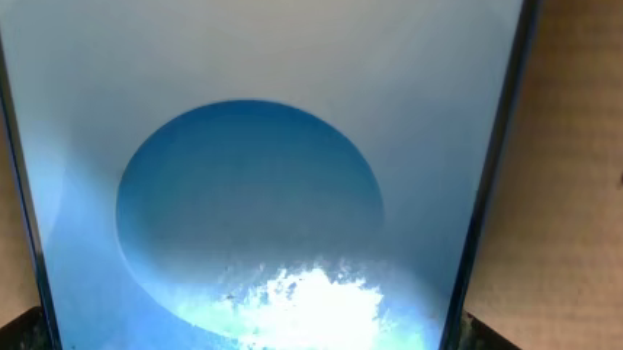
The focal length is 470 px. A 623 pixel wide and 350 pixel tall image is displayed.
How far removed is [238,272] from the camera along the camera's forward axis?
0.268ft

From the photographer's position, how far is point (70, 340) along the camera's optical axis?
0.085 m

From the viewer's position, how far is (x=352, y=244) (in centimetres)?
8.2

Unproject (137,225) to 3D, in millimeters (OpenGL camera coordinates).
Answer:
(-30, -9, -77)

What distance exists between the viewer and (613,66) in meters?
0.078

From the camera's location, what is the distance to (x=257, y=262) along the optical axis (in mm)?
81

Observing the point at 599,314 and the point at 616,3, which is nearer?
the point at 616,3

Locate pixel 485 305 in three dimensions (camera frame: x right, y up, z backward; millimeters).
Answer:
(34, -26, -97)

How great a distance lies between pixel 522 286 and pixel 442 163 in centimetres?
3.5

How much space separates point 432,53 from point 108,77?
0.048 m

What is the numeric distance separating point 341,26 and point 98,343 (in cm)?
7.2

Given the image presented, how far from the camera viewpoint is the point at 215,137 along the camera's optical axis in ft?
0.240

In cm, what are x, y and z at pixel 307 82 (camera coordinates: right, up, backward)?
(-0.1, 1.4, -7.1)

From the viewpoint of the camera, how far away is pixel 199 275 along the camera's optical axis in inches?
3.21

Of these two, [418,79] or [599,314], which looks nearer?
[418,79]

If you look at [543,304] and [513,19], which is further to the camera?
[543,304]

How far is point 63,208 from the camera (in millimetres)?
75

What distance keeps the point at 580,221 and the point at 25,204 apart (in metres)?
0.098

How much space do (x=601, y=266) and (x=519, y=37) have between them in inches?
1.97

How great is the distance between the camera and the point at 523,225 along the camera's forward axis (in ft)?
0.294
